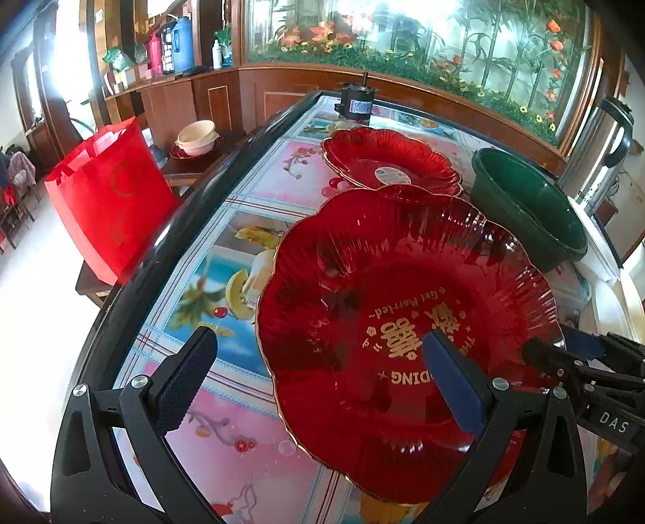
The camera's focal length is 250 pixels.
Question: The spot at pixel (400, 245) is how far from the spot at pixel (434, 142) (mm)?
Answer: 291

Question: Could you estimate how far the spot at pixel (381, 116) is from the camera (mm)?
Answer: 395

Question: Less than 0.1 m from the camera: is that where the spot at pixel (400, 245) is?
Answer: no

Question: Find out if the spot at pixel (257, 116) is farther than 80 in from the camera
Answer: no

